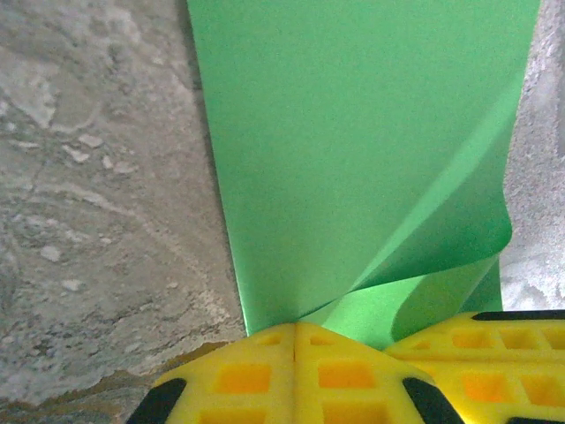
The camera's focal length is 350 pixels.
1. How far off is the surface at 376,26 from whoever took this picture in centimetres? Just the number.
7.1
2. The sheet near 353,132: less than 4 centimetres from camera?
No.
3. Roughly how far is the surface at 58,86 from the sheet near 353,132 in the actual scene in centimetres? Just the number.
5.6
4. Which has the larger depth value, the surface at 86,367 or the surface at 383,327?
surface at 383,327
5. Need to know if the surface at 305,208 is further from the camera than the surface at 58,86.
Yes.
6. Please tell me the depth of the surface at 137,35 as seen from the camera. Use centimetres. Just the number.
5.1
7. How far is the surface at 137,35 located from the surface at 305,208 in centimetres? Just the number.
4.6
